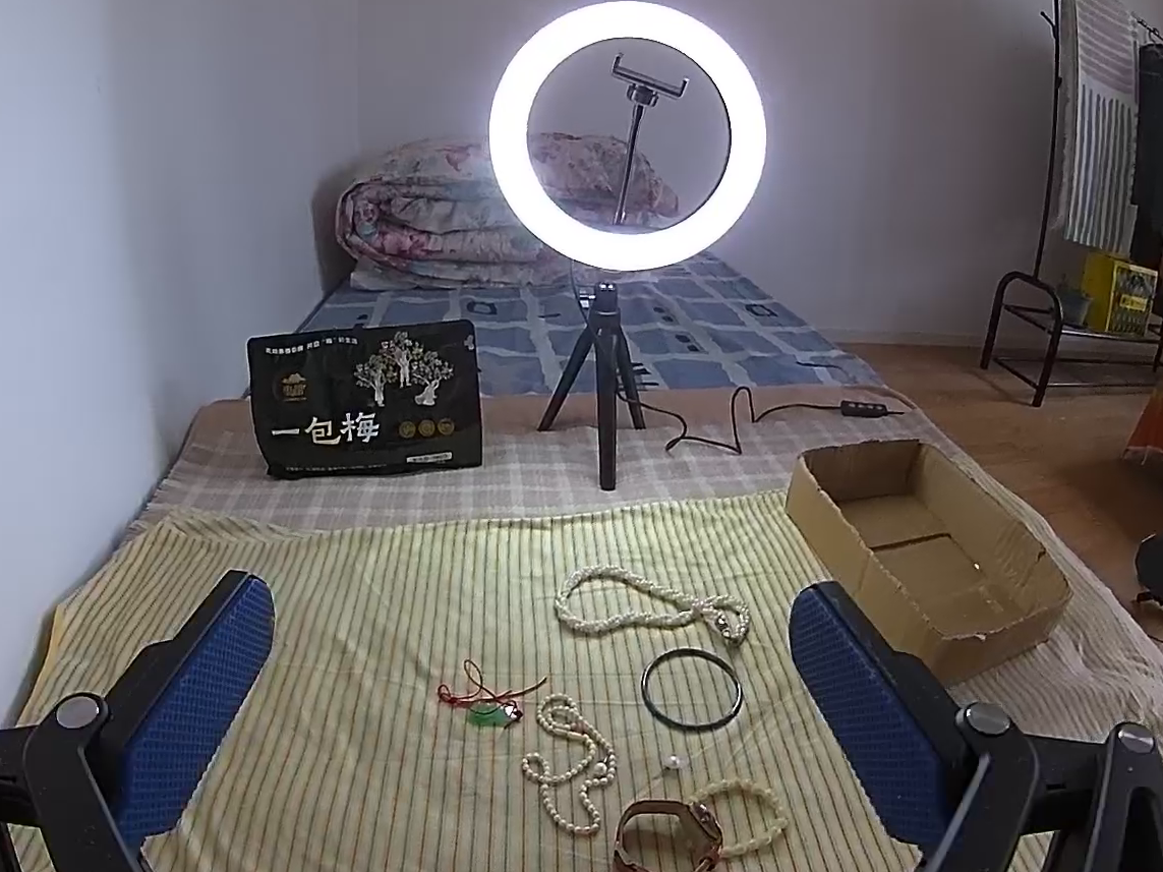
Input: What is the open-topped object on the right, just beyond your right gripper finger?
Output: It is an open cardboard box.
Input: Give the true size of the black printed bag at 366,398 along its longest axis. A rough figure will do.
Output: 0.23 m
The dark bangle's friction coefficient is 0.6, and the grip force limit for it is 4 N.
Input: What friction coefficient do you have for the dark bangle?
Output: The dark bangle's friction coefficient is 0.6.
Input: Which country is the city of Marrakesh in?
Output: Morocco
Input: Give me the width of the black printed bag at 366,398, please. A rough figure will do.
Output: 0.15 m
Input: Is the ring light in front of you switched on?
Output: Yes, the ring light is glowing bright white.
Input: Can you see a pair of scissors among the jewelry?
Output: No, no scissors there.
